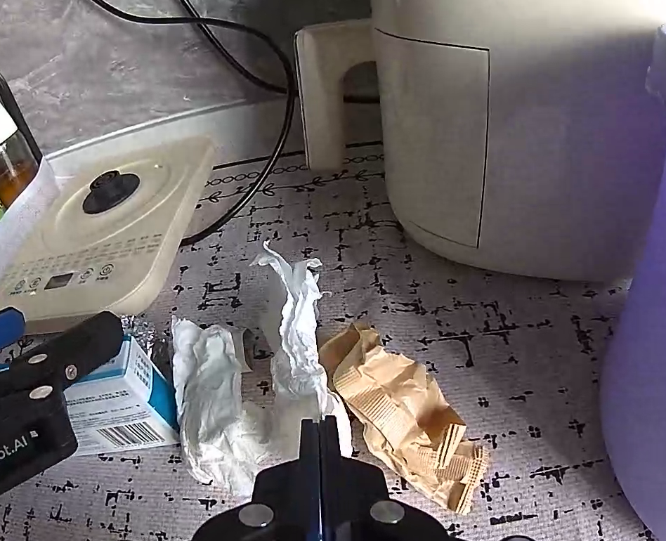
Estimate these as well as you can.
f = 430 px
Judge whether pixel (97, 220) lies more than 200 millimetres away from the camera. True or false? True
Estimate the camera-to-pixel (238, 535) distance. Pixel (238, 535) is at a depth of 66 millimetres.
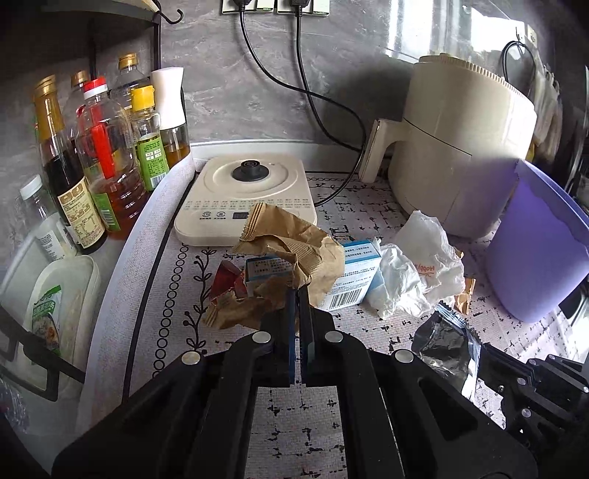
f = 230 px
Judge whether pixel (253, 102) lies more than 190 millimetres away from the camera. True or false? True
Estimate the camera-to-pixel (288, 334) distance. Pixel (288, 334) is at a depth of 82 millimetres.
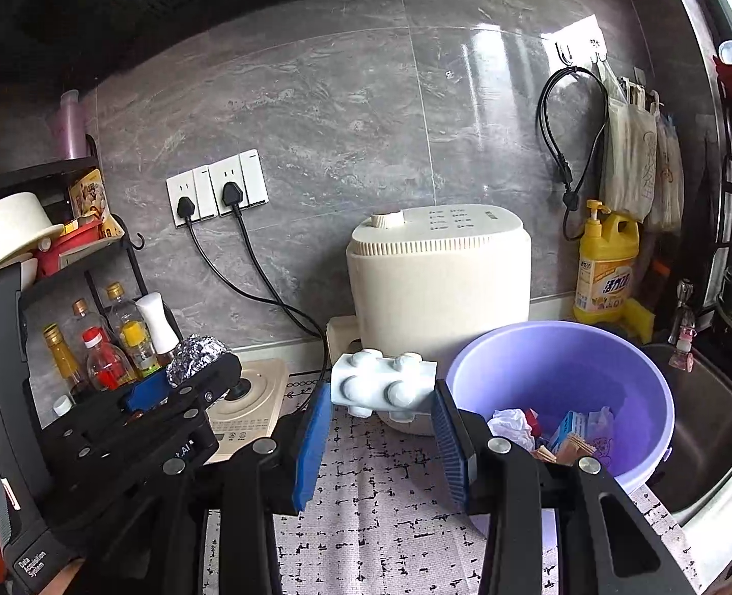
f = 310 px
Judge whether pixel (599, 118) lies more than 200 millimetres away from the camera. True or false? True
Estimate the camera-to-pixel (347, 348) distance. Pixel (347, 348) is at a depth of 443 millimetres.
